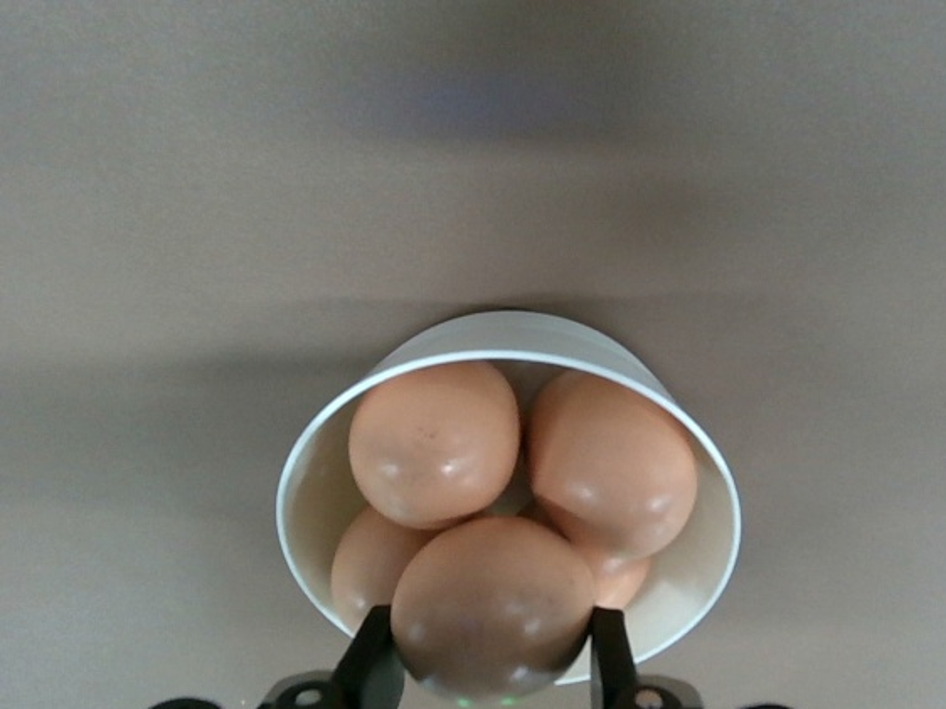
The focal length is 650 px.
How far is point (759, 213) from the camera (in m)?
0.165
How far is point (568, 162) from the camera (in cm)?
15.8
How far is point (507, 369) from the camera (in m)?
0.183
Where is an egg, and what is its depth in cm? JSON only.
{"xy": [435, 433], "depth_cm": 14.6}
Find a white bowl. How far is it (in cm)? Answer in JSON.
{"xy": [529, 344], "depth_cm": 14.6}
